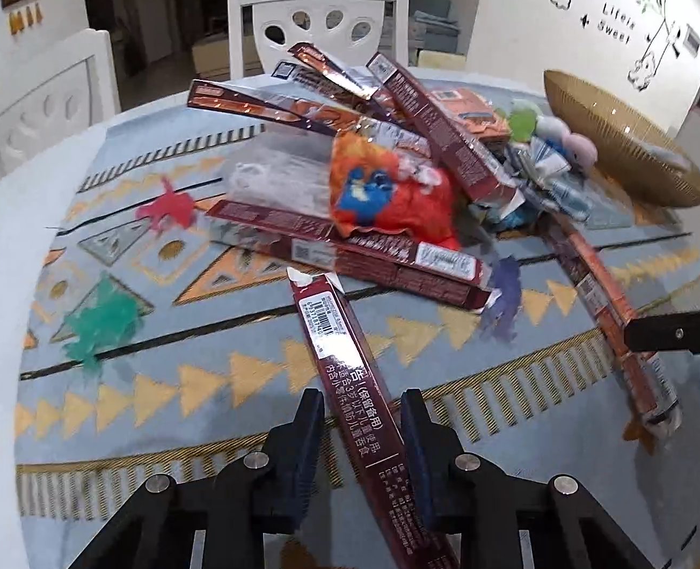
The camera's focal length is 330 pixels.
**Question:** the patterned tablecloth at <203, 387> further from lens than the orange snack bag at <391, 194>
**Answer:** nope

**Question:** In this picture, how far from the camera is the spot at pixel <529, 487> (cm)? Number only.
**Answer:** 6.3

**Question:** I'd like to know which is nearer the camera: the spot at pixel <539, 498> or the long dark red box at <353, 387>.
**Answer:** spot at pixel <539, 498>

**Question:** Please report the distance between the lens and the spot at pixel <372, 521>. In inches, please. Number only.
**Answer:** 4.2

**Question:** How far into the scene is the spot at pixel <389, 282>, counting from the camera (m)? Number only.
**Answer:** 0.171

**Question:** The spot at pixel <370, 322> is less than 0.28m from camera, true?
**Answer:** yep

